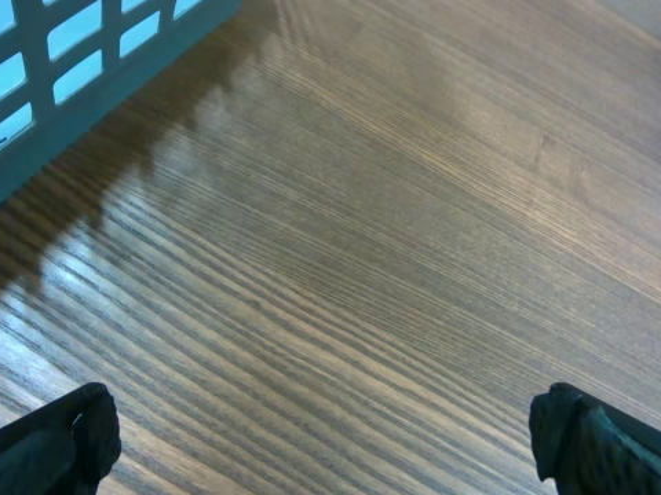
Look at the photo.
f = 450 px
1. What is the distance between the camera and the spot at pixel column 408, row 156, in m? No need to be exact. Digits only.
0.29
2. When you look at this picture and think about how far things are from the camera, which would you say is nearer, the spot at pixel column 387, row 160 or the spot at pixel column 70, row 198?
spot at pixel column 70, row 198
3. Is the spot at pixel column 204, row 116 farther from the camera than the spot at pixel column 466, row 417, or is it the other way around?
spot at pixel column 204, row 116
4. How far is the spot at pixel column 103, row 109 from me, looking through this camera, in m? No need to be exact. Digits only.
0.22
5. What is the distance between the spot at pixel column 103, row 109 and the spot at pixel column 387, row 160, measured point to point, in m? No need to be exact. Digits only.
0.16
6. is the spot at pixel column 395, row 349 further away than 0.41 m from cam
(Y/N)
N
